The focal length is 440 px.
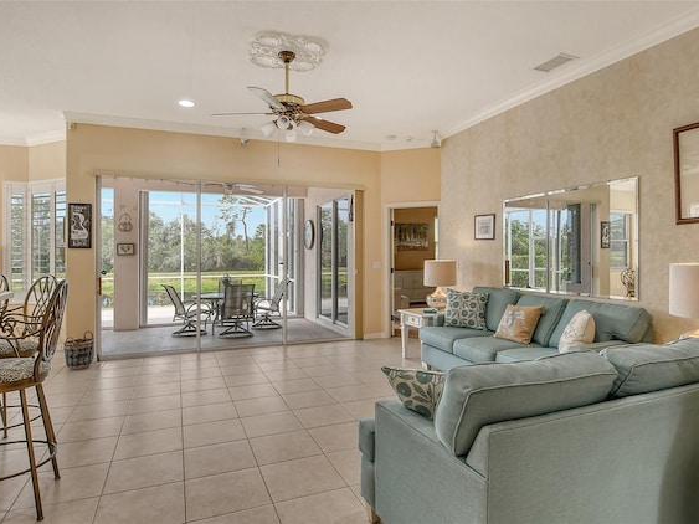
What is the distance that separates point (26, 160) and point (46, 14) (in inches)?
164

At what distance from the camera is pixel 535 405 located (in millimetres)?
1504

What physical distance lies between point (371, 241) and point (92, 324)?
4.03 m

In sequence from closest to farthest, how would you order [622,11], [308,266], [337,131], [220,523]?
[220,523] < [622,11] < [337,131] < [308,266]

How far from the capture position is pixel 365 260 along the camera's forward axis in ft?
22.7

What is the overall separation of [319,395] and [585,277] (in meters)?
2.79

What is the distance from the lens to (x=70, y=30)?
3419 millimetres

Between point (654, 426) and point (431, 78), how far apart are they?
3738mm

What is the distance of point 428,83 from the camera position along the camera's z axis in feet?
15.1

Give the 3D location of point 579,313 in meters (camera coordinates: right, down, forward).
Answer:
(1.95, 0.44, 3.77)

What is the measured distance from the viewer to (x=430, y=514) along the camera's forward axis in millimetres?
1617

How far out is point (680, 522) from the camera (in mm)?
1858

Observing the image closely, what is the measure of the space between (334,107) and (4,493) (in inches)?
133

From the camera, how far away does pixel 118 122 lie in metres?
5.52

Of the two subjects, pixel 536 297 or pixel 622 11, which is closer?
pixel 622 11

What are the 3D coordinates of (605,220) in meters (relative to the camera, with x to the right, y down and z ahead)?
(2.33, -0.38, 4.04)

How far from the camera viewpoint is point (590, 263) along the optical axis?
166 inches

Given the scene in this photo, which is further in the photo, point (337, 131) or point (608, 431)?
point (337, 131)

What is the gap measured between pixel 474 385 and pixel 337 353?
4606 millimetres

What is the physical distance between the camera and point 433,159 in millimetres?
6647

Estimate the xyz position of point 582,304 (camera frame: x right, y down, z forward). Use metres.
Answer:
(2.10, 0.39, 3.98)

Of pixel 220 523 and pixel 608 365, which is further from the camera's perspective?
pixel 220 523

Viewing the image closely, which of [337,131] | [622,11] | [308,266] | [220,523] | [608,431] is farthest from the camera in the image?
[308,266]
